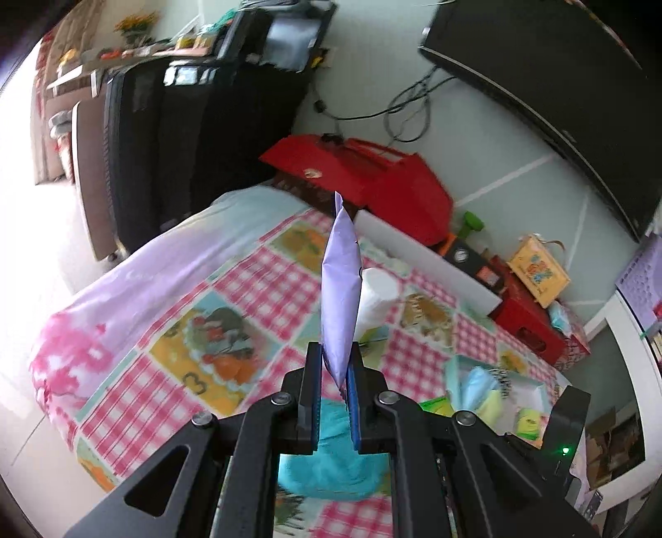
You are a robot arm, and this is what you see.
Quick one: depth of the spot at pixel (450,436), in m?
around 0.061 metres
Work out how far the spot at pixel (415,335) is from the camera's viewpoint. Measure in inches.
around 15.4 inches
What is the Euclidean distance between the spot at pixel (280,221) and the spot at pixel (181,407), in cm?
around 36.0 centimetres
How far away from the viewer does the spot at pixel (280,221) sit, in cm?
around 46.1 centimetres
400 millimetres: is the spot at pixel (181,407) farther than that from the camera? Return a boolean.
false
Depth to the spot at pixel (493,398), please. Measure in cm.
around 28.0 centimetres
